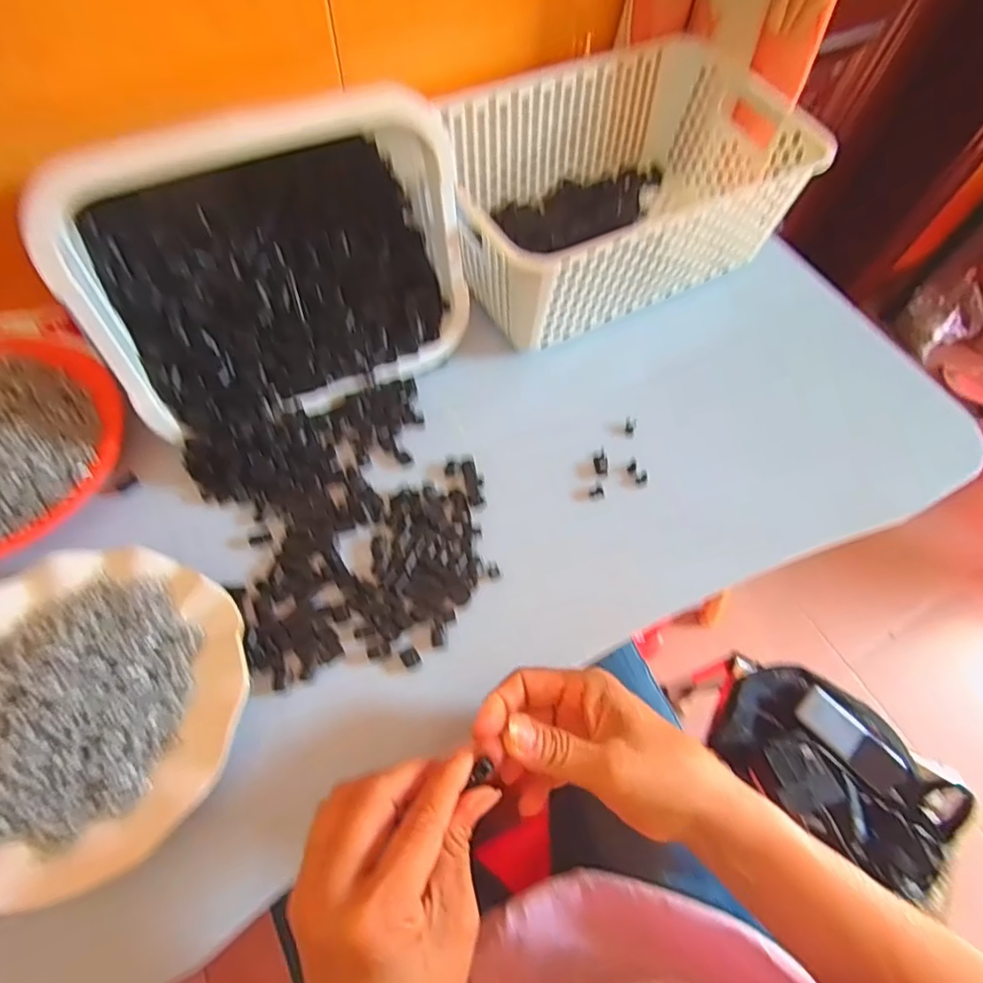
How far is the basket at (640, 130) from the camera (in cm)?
50.6
